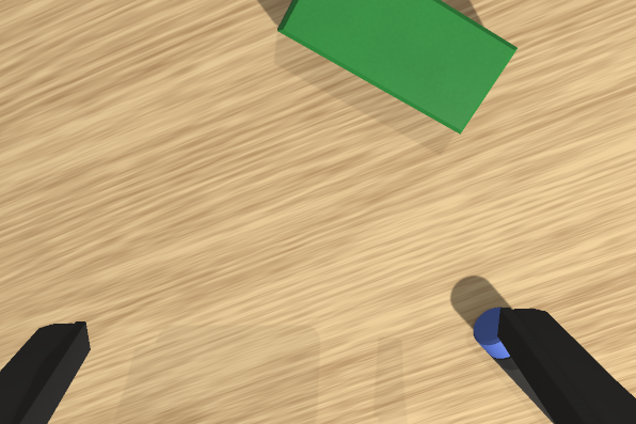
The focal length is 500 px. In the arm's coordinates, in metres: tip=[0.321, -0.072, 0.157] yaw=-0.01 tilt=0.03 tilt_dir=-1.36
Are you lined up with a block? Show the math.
Block: at (395, 34)
Where the gripper would land: (287, 164)
Error right in the image ≈ 0.033 m
Error up in the image ≈ 0.045 m
Image right, in the arm's axes = (cos(yaw), sin(yaw)) = (cos(-0.01), sin(-0.01)) = (1.000, -0.010)
Image up, in the arm's axes = (-sin(yaw), cos(yaw)) = (0.010, 1.000)
Move = error right × image right + error up × image up = 0.033 × (1.000, -0.010) + 0.045 × (0.010, 1.000) = (0.033, 0.045) m
Target = tip + move = (0.321, -0.072) + (0.033, 0.045) = (0.354, -0.027) m
Length of the move = √(0.033² + 0.045²) = 0.056 m
Lined up (within 0.02 m)? 0.056 ≥ 0.02, so no
